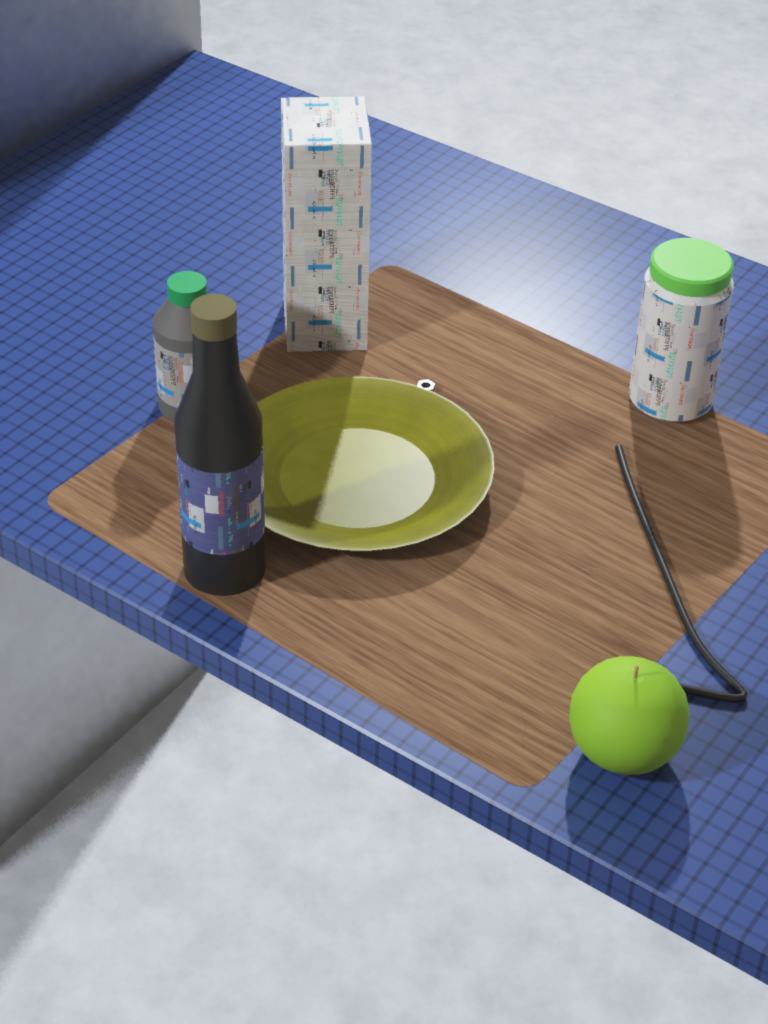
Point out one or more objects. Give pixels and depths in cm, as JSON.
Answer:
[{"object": "bottle", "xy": [220, 459], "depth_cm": 127.0}, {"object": "plate", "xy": [369, 463], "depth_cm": 146.4}]

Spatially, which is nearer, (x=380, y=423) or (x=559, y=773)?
(x=559, y=773)

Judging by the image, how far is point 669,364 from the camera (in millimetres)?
1475

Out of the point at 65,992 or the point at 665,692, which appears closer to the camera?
the point at 665,692

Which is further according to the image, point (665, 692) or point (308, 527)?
point (308, 527)

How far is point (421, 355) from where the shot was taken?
1.579 meters

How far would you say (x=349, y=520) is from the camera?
141.2 cm

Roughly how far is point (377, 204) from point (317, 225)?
270 millimetres

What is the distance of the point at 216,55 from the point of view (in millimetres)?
3834

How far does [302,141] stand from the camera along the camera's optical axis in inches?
57.20

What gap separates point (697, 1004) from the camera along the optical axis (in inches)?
84.57

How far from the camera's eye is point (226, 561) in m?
1.332

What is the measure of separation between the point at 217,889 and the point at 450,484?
975mm

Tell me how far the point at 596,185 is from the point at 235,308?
2.365 m

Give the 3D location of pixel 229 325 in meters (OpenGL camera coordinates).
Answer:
(-0.100, 0.121, -1.221)

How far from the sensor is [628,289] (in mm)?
1660

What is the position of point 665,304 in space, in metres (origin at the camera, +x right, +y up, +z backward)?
(0.216, 0.159, -1.444)

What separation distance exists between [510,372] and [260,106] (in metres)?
0.493
